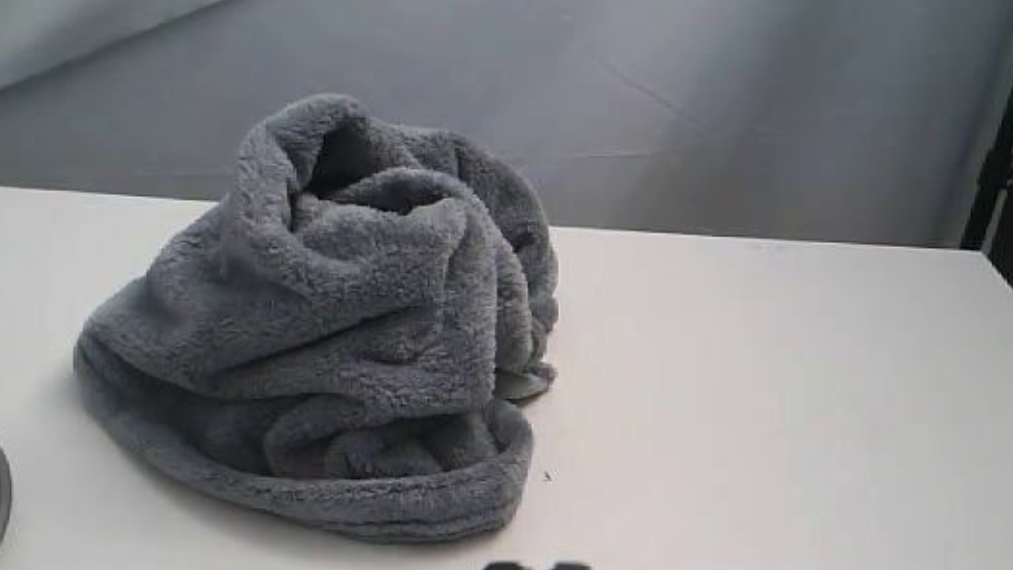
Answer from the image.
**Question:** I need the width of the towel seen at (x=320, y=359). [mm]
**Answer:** 195 millimeters, roughly.

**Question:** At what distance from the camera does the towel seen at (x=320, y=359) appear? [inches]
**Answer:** Around 15.0 inches.

